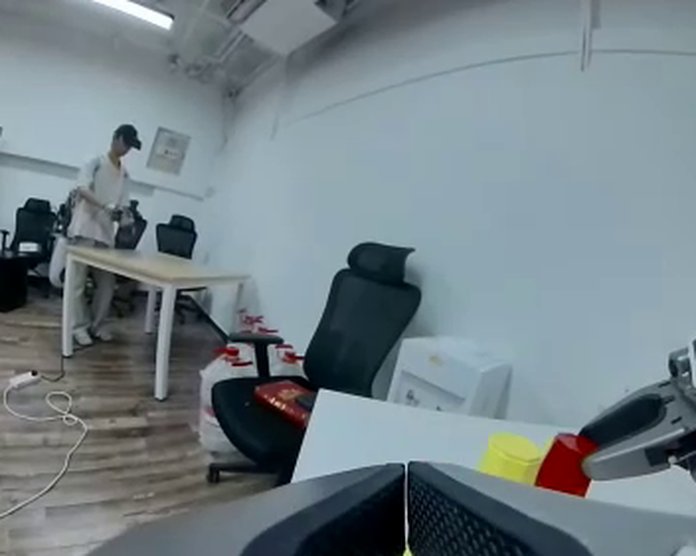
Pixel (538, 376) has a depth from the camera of 0.9 meters.
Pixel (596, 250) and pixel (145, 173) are 4.7 meters apart.
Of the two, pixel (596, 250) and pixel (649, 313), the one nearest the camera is pixel (649, 313).
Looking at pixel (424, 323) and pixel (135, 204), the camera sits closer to pixel (424, 323).
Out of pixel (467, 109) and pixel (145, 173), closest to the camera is pixel (467, 109).
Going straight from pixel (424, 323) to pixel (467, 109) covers 1.0 meters.
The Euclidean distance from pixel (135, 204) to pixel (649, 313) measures 4.1 meters.
